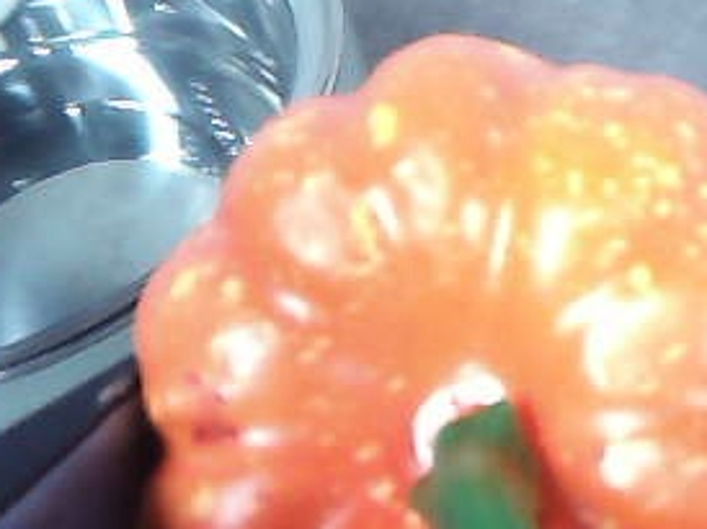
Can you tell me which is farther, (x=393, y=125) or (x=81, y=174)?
(x=81, y=174)

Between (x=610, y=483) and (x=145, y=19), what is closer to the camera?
(x=610, y=483)

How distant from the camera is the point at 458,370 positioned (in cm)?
11.6

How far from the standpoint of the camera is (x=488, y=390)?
0.378ft

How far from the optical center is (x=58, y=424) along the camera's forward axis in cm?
11.6

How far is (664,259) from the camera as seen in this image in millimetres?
111

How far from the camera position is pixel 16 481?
0.108 m

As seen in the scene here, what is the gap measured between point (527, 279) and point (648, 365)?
0.047 feet

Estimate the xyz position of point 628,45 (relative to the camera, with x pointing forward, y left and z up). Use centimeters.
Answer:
(52.0, -12.6, 10.1)

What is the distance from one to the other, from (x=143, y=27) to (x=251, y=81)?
0.047 meters

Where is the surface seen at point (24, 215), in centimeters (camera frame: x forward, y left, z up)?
(49.7, 13.2, 2.1)

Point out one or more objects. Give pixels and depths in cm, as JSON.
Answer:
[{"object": "pumpkin", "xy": [517, 427], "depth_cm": 11.0}]

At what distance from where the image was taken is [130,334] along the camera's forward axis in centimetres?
31.6

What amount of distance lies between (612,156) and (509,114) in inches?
0.49

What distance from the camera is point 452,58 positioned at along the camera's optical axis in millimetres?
126

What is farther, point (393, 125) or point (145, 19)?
point (145, 19)

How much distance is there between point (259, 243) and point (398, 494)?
0.029 metres

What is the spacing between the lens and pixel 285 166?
0.405 feet
